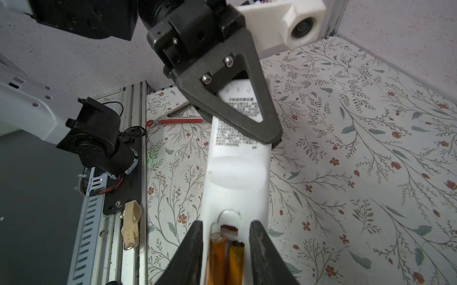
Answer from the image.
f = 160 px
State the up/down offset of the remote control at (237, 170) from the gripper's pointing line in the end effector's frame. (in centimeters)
up by 1.7

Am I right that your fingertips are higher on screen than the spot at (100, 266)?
yes

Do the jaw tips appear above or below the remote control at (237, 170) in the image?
below

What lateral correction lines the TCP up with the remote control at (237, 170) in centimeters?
right by 0.9

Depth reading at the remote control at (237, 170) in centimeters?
11.3

